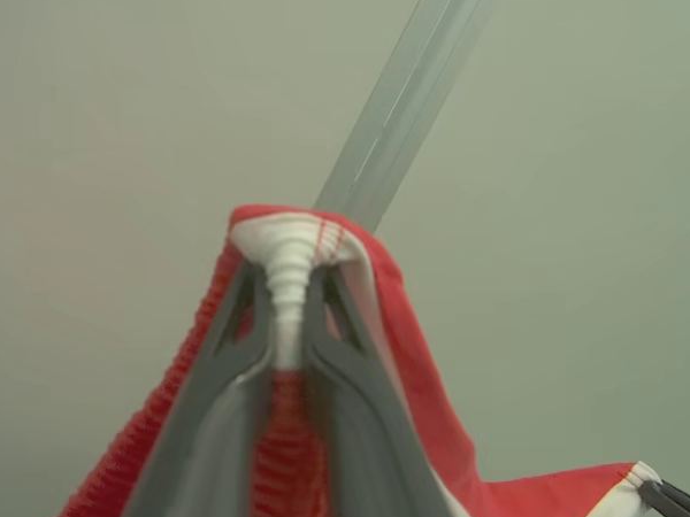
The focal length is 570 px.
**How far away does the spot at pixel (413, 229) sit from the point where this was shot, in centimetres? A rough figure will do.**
Estimated at 57 centimetres.

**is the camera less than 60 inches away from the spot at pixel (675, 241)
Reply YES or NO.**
YES

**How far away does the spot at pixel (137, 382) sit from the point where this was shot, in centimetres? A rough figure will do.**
Somewhere near 47 centimetres.

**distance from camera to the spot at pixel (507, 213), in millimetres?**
Looks like 618 millimetres.

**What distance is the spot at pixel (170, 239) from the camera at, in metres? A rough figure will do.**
I'd say 0.44 metres.

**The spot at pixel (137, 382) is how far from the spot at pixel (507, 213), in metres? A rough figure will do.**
That's roughly 0.41 metres.

